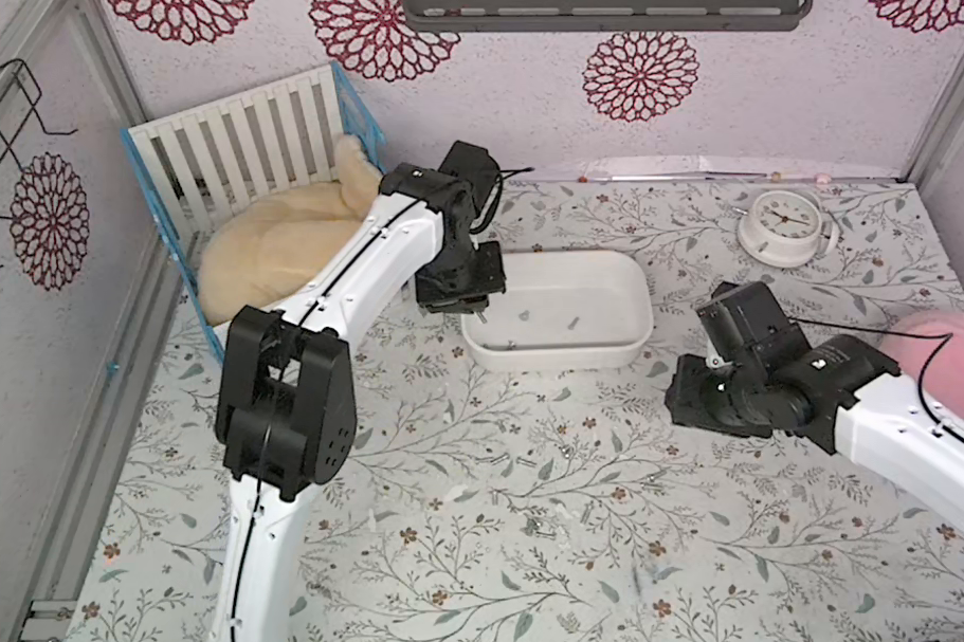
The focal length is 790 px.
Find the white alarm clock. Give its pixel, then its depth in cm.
(782, 226), 112.9 cm
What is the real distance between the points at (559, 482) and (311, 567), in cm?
29.4
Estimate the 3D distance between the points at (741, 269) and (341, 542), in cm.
65.7
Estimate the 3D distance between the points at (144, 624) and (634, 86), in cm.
92.7
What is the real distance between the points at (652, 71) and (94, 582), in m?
0.957
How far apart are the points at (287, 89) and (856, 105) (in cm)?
82.7
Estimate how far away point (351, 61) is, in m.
1.120
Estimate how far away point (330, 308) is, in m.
0.604
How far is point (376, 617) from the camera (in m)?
0.833
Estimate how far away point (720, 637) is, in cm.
82.0
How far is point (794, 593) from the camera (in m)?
0.846
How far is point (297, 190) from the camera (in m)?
1.192
